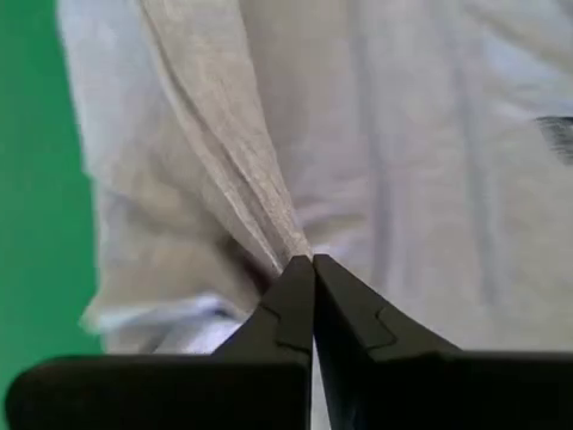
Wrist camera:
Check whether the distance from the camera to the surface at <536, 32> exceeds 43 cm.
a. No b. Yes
a
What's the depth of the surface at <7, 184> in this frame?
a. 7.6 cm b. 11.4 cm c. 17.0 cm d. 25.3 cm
d
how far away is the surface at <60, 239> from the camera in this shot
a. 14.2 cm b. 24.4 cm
b
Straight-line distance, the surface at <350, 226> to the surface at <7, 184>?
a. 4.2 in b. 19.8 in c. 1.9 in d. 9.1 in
d
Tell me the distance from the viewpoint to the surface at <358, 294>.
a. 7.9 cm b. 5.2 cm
a
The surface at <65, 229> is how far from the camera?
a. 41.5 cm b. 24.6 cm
b
